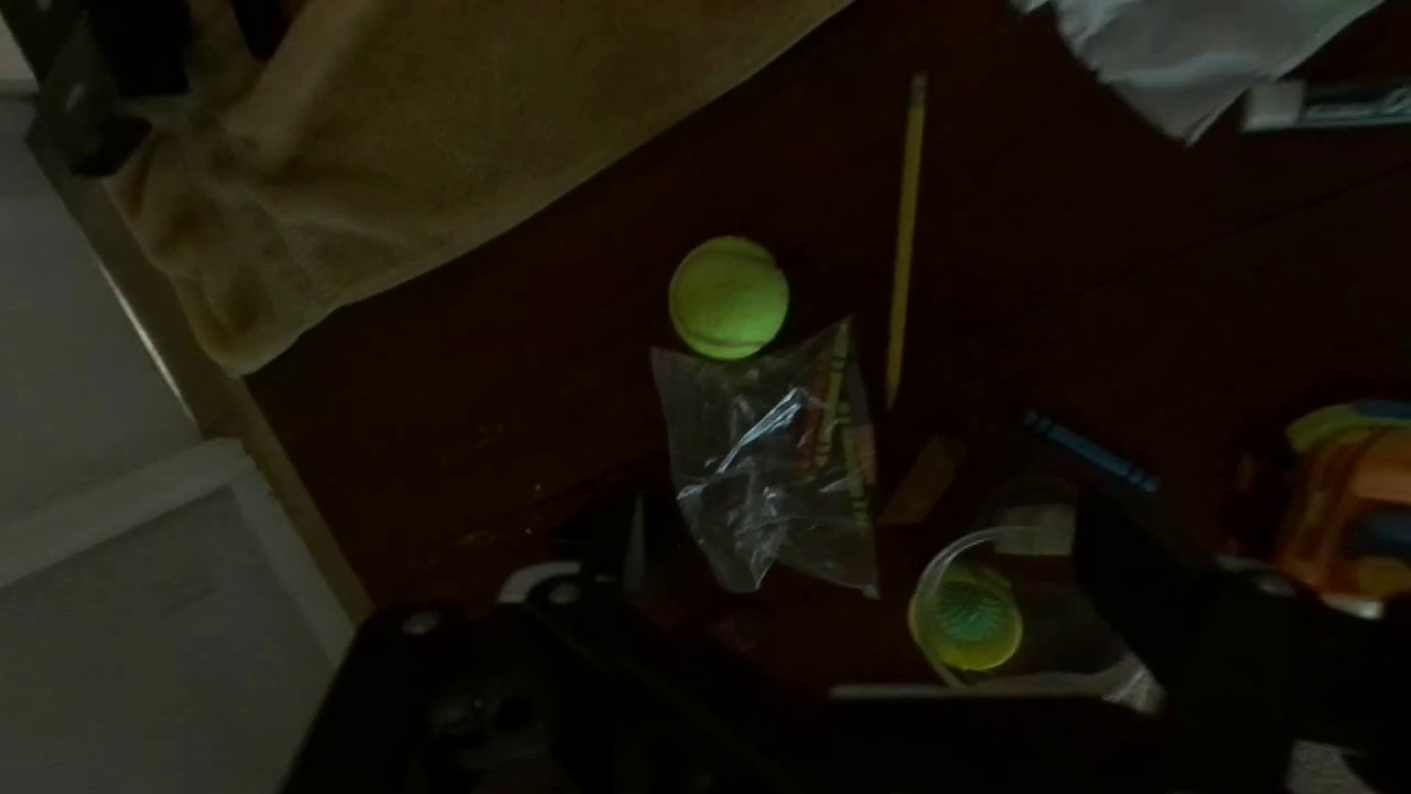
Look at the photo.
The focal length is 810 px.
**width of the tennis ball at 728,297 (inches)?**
2.5 inches.

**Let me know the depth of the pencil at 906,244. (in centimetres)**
42.0 centimetres.

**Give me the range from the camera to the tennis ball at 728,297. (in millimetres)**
404 millimetres.

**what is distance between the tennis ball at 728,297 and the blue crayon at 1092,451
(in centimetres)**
20.3 centimetres.

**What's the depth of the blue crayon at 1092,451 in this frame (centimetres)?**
41.5 centimetres.

